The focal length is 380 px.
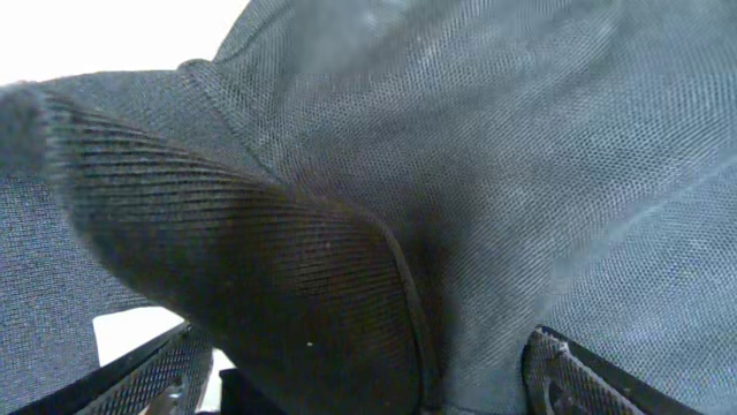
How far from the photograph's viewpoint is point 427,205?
0.10 meters

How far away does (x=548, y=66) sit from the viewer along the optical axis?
101 mm

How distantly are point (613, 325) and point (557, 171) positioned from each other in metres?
0.04

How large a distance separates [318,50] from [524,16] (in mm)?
59

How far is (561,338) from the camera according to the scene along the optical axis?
8.3cm

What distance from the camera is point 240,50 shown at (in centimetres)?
11.0

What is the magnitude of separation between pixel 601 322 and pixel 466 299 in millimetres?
36

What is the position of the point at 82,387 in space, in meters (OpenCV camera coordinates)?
(-0.047, 0.029, 0.060)

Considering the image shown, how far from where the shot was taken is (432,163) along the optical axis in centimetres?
10.4

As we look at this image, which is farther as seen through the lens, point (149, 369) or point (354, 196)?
point (354, 196)

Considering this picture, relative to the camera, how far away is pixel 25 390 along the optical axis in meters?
0.10

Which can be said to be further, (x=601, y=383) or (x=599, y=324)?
(x=599, y=324)

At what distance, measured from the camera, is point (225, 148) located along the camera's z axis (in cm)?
10.9

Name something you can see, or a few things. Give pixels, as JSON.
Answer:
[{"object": "shirt", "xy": [266, 289]}]

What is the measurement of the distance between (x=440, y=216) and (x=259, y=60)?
2.74 inches

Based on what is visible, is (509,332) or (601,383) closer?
(601,383)

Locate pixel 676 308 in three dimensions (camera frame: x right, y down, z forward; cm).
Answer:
(8.0, 2.6, 9.6)

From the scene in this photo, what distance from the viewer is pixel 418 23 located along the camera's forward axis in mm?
107
